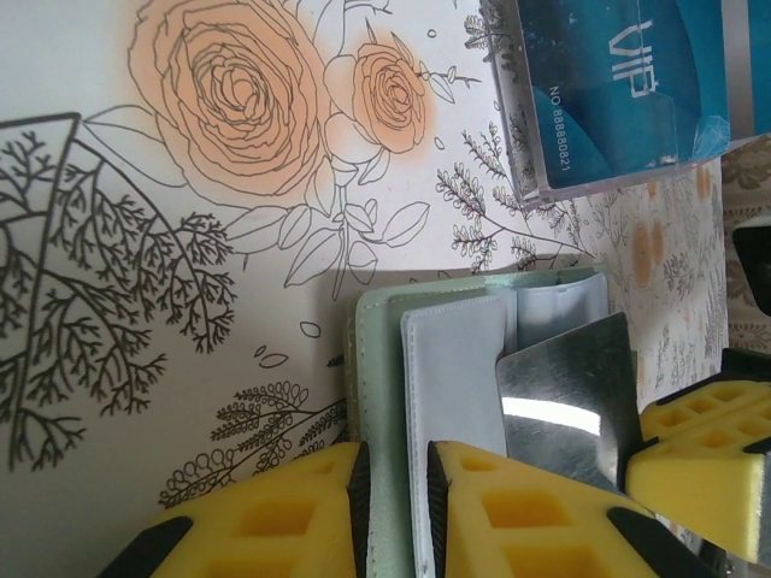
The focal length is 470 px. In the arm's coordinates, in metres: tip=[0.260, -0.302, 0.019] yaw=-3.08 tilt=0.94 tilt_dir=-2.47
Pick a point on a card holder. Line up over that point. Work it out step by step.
Card holder: pixel (376, 349)
Going straight down, the gripper lands at: (374, 454)
Gap right in the picture ≈ 0.002 m
Gap up in the picture ≈ 0.022 m
Picture right, in the arm's axes = (cos(yaw), sin(yaw)) = (cos(-3.08), sin(-3.08)) = (-0.998, -0.062)
Picture up, in the arm's axes = (-sin(yaw), cos(yaw)) = (0.062, -0.998)
Move = gap right · picture right + gap up · picture up = 0.002 · (-0.998, -0.062) + 0.022 · (0.062, -0.998) = (-0.001, -0.022) m
Target = tip + move = (0.260, -0.302) + (-0.001, -0.022) = (0.259, -0.324) m
Length of the move = √((-0.001)² + (-0.022)²) = 0.022 m
Lined up already (within 0.02 m)? 0.022 ≥ 0.02, so no
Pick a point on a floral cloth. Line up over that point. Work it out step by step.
Floral cloth: pixel (181, 397)
Going straight down, the gripper lands at: (374, 454)
Gap right in the picture ≈ -0.037 m
Gap up in the picture ≈ 0.017 m
Picture right, in the arm's axes = (cos(yaw), sin(yaw)) = (cos(-3.08), sin(-3.08)) = (-0.998, -0.062)
Picture up, in the arm's axes = (-sin(yaw), cos(yaw)) = (0.062, -0.998)
Move = gap right · picture right + gap up · picture up = -0.037 · (-0.998, -0.062) + 0.017 · (0.062, -0.998) = (0.038, -0.015) m
Target = tip + move = (0.260, -0.302) + (0.038, -0.015) = (0.298, -0.317) m
Length of the move = √(0.038² + (-0.015)²) = 0.041 m
Lined up already (within 0.02 m)? 0.041 ≥ 0.02, so no
